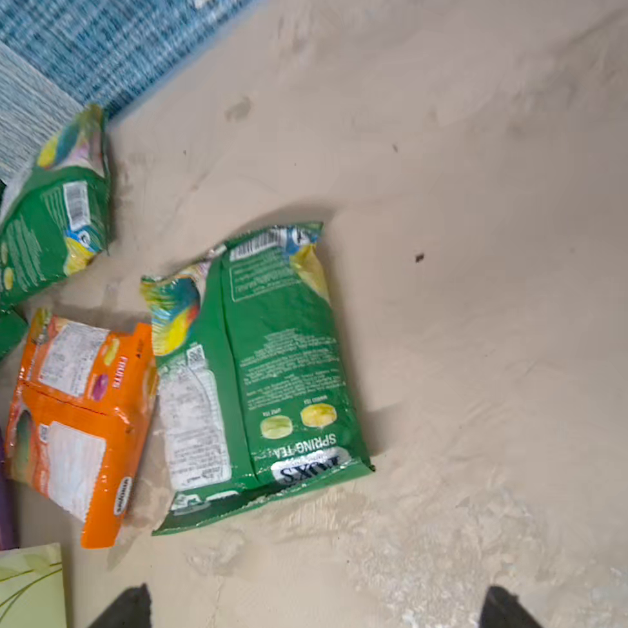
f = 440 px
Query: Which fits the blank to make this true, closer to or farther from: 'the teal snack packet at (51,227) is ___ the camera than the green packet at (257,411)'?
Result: farther from
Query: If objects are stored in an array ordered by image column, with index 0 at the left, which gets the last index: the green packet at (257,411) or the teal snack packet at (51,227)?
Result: the green packet
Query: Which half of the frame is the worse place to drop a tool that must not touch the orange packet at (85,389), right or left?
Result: left
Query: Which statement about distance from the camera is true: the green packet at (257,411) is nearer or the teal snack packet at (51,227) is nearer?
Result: the green packet is nearer
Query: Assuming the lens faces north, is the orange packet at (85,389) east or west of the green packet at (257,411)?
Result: west
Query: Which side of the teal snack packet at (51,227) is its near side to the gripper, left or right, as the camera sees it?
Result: right
